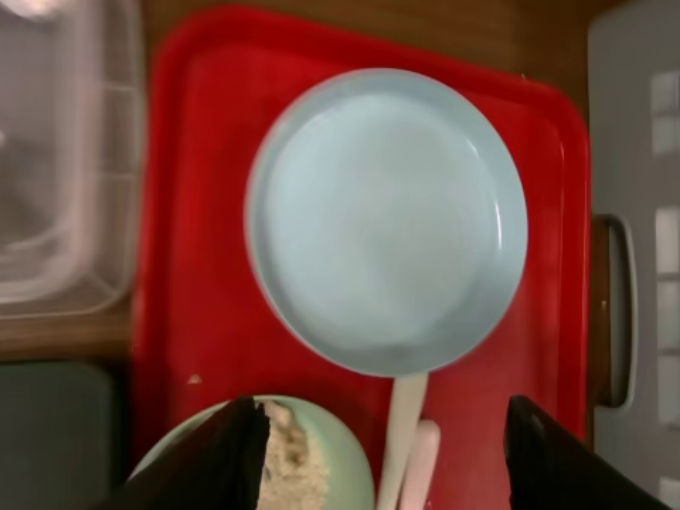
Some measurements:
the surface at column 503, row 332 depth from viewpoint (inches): 12.5
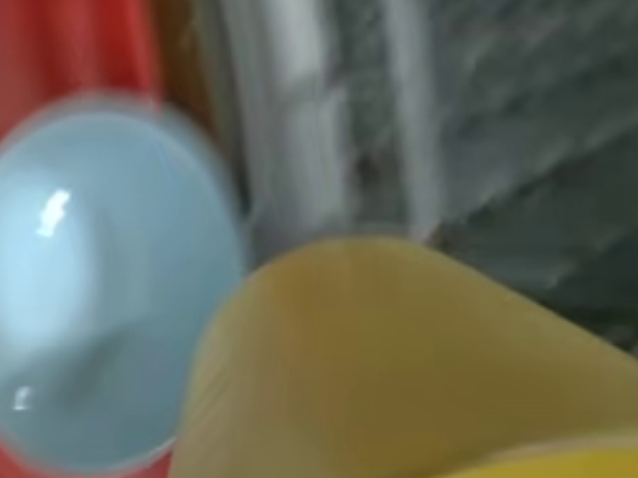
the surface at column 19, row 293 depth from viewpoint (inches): 10.9
